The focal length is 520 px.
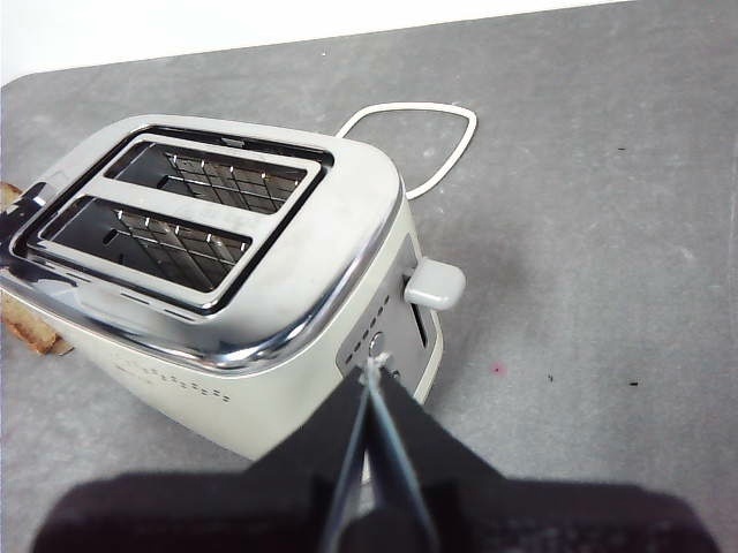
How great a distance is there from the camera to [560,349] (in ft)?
1.238

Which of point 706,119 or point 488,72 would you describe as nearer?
point 706,119

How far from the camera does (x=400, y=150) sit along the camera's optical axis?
55.7cm

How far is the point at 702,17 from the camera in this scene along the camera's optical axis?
0.576m

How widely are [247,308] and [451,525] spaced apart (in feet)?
0.591

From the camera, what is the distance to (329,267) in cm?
23.3

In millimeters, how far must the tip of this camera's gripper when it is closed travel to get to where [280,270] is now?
116

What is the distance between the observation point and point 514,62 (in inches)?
23.88

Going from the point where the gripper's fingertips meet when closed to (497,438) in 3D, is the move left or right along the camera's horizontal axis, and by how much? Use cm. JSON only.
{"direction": "right", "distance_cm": 8.0}

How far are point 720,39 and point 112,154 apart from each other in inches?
23.49

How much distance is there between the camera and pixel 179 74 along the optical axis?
0.786 m

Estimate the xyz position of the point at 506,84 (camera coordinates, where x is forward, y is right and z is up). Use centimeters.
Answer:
(58.5, 14.4, 21.4)

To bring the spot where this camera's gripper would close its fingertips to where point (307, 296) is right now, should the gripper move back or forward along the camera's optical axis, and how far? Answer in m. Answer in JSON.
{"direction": "forward", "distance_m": 0.092}

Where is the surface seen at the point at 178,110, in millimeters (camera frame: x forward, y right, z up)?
(720, -276, 228)

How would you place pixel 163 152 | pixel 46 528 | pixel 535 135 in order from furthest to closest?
1. pixel 535 135
2. pixel 163 152
3. pixel 46 528

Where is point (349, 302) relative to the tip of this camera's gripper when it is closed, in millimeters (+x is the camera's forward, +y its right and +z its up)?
(100, -13, 13)

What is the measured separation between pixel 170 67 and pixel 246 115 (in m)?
0.233

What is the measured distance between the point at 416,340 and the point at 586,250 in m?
0.192

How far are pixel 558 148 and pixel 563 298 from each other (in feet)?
0.582

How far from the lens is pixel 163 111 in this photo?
72.8 centimetres

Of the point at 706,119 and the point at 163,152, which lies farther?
the point at 706,119

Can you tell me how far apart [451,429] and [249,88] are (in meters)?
0.553

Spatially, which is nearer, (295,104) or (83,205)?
(83,205)

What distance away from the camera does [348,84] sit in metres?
0.661

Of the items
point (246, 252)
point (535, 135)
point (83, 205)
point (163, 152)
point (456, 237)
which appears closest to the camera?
point (246, 252)

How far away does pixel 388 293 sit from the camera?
264 mm

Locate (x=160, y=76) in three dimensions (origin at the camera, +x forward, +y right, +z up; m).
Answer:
(0.794, -0.330, 0.302)
